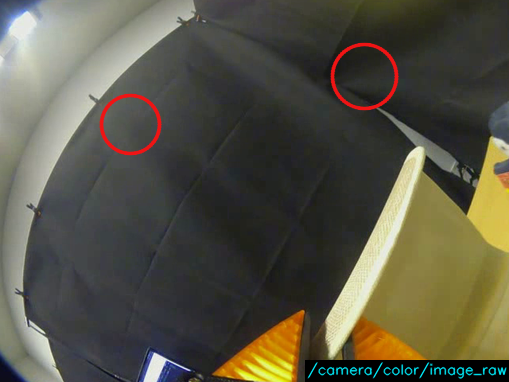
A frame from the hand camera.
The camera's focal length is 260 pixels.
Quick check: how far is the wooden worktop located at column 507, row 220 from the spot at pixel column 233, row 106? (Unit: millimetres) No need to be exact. 936 millimeters
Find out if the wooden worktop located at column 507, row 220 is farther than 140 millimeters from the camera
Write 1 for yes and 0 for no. 1
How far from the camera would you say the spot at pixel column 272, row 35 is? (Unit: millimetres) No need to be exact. 898 millimeters
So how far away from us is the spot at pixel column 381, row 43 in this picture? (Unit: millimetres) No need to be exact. 596 millimeters
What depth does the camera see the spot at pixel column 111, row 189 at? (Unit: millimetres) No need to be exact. 864 millimeters
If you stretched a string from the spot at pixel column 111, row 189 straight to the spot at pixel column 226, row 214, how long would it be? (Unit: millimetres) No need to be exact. 452 millimeters
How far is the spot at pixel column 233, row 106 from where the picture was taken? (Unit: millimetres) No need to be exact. 934 millimeters
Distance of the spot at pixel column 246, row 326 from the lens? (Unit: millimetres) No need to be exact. 797 millimeters
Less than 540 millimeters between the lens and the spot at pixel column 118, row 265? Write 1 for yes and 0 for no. 0
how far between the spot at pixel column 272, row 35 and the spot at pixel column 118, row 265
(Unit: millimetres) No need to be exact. 1140 millimeters
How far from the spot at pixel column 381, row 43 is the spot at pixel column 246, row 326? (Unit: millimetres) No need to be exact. 1135 millimeters
